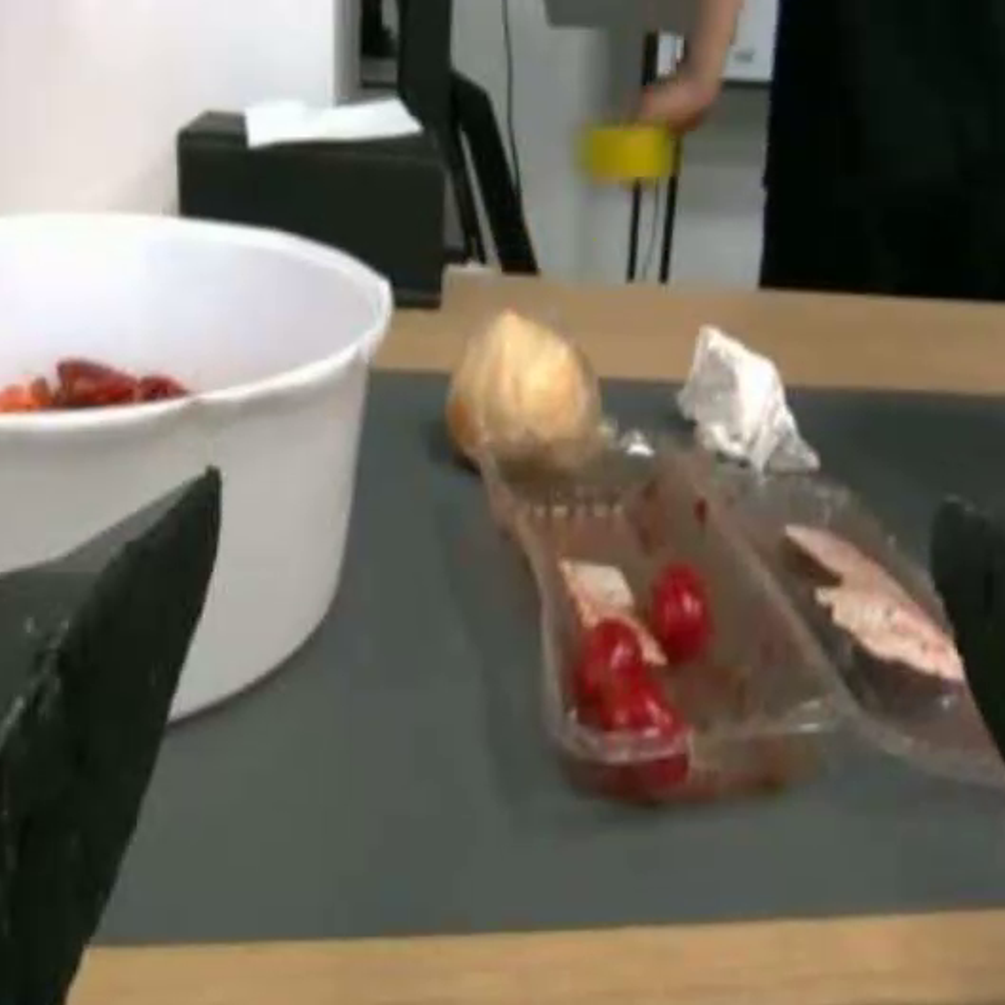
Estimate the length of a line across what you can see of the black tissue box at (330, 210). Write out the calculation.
Actual span ≈ 19.8 cm
Edge pixels: (179, 195), (446, 222)
Span in pixels = √((446 − 179)² + (222 − 195)²) = 268 px
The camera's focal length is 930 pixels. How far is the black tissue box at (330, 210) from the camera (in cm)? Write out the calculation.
Distance = focal length × actual span / span in pixels = 930 × 19.8 / 268 = 68.7 cm
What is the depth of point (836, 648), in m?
0.337
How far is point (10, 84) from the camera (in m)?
0.782
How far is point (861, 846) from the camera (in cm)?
28.5
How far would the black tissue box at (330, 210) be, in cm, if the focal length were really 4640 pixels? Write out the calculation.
Distance = focal length × actual span / span in pixels = 4640 × 19.8 / 268 = 342.8 cm
